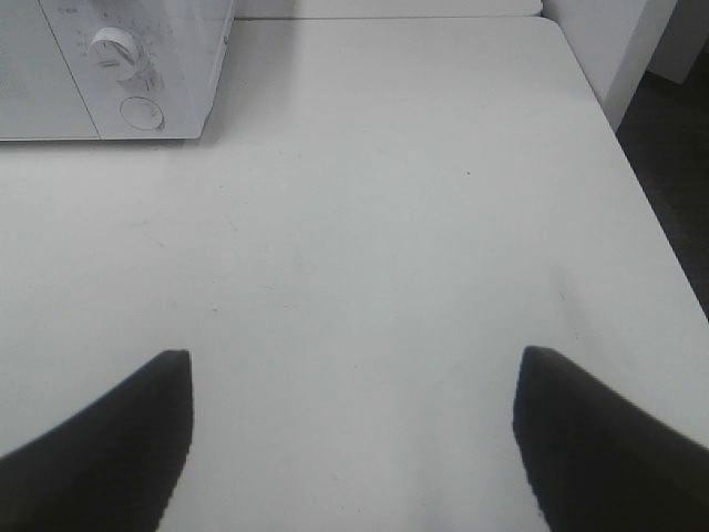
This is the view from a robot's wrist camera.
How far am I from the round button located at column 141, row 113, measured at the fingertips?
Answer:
44.2 cm.
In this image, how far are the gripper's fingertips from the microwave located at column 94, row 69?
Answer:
43.5 cm.
